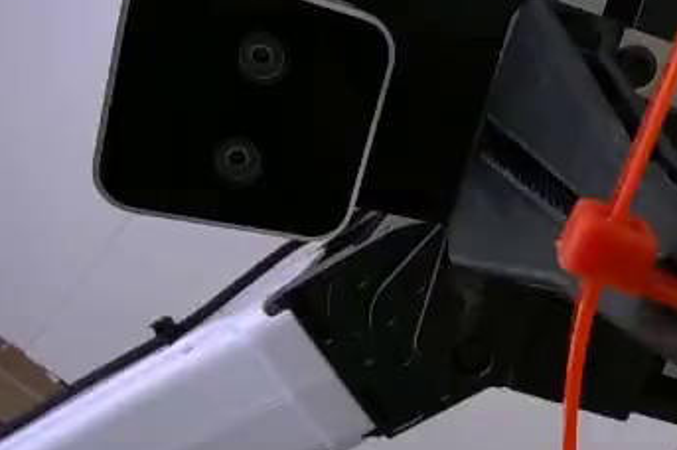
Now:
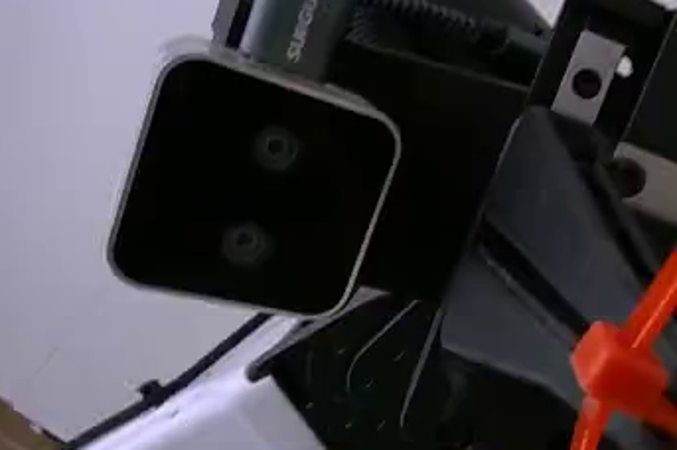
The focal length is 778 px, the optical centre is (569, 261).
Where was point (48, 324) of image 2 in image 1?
[60, 272]
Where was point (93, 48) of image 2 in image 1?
out of view
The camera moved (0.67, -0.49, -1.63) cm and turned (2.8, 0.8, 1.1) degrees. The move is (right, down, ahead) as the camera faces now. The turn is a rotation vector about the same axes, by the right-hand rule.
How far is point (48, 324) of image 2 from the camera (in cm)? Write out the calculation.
Match in image 1: (60, 272)
Lens distortion: too large to triangulate
Depth by eye ≈ 75.2 cm
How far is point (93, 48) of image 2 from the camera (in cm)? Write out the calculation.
Match in image 1: out of view, so can't triangulate
Depth by eye ≈ 73.1 cm
